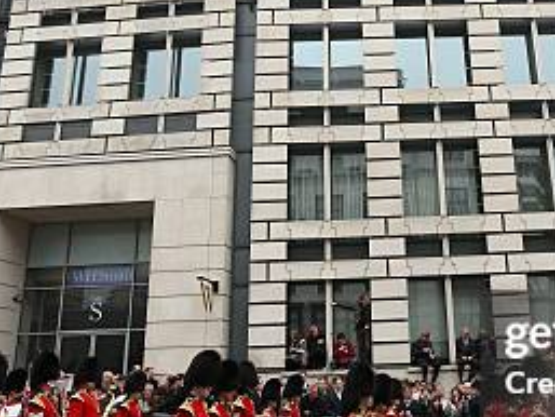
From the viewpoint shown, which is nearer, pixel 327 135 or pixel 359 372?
pixel 359 372

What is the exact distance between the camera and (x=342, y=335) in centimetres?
2171

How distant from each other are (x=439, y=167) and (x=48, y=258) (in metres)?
13.9

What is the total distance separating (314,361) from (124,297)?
7281mm

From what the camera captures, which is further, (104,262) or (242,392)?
(104,262)

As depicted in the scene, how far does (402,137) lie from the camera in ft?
76.1

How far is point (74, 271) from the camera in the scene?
25.3m

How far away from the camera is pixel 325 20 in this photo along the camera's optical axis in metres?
24.8

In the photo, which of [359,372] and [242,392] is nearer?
[359,372]

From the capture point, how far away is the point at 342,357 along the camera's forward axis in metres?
20.7

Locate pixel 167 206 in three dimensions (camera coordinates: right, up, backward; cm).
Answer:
(-349, 8, -2340)

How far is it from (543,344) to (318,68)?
15.6 m

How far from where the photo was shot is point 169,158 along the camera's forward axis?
23834mm

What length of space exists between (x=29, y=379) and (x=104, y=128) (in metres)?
13.2

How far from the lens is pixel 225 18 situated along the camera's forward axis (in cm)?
2550

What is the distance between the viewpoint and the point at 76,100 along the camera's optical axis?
1031 inches

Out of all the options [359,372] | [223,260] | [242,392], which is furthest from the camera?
[223,260]

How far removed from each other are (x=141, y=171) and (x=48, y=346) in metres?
6.81

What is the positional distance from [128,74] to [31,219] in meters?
6.07

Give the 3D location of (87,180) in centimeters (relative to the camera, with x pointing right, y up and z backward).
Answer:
(-621, 94, -2429)

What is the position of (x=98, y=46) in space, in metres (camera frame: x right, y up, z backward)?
(-6.47, 5.96, -26.81)

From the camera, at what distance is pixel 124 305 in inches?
961

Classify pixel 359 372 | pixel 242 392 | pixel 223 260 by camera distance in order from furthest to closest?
1. pixel 223 260
2. pixel 242 392
3. pixel 359 372
